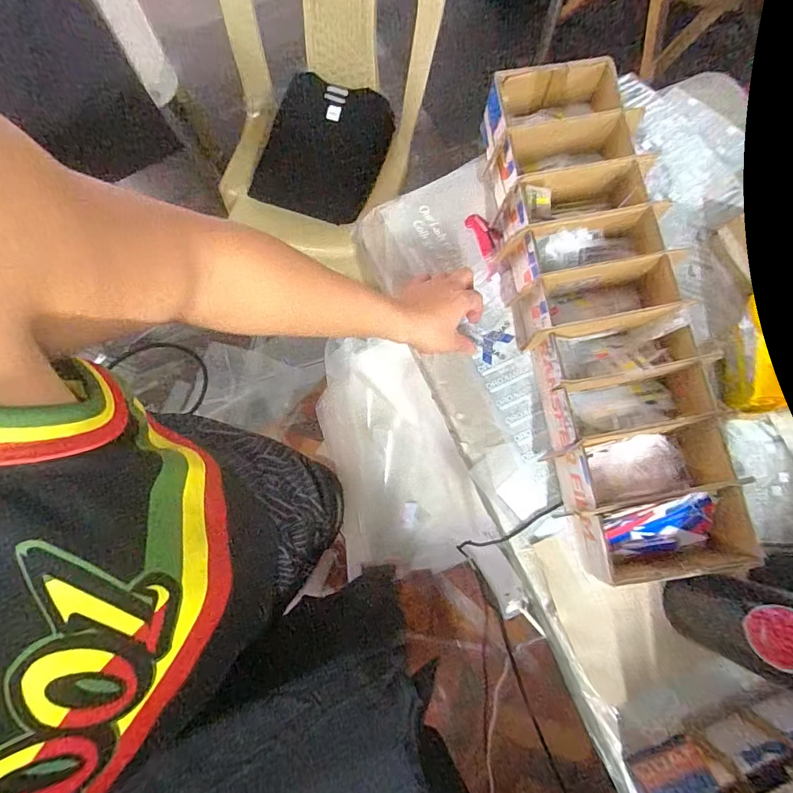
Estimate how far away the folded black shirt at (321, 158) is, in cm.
104.2
